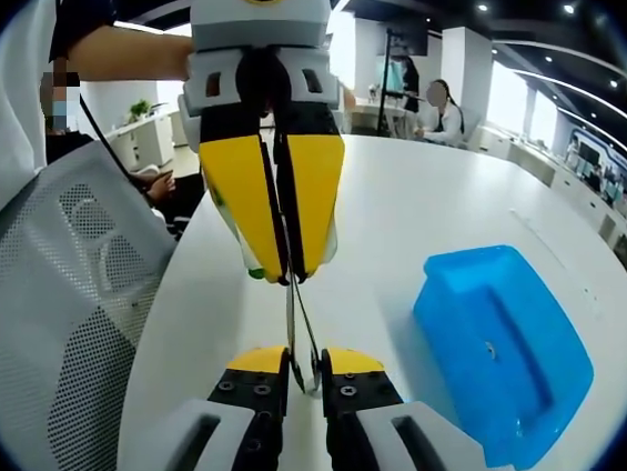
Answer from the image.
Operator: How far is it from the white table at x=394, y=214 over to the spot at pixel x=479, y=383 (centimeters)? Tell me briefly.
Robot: The white table at x=394, y=214 and the spot at pixel x=479, y=383 are 24.5 centimeters apart.
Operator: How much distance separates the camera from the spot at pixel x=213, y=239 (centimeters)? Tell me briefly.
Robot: Seen from the camera, the spot at pixel x=213, y=239 lies at a depth of 25.4 centimeters.
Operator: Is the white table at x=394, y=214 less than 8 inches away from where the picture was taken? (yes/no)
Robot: no
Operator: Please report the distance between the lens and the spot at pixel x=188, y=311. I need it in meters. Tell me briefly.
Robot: Looking through the camera, the spot at pixel x=188, y=311 is about 0.173 meters away.
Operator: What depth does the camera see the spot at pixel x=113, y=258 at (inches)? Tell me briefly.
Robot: The spot at pixel x=113, y=258 has a depth from the camera of 6.9 inches.
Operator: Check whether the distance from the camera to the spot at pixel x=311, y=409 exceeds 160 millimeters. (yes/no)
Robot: no
